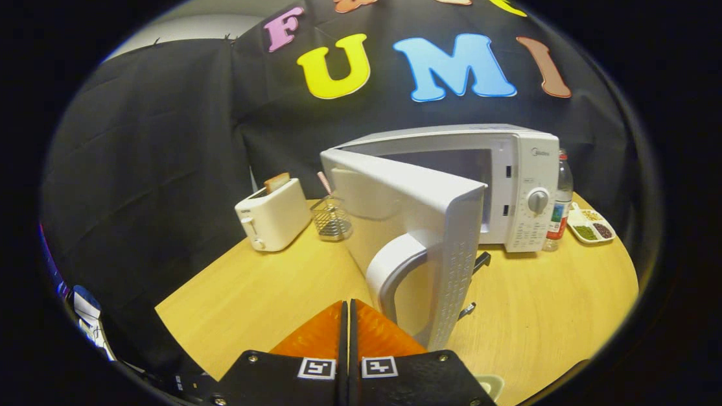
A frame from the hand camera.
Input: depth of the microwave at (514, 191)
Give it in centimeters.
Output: Around 26.9 cm
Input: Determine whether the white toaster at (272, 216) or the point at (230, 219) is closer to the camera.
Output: The white toaster at (272, 216)
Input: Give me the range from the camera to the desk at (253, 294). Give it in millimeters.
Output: Around 358 mm
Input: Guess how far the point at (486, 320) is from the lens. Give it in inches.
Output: Around 8.1 in
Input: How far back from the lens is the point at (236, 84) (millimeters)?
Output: Around 764 mm
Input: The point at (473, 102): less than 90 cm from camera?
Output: Yes
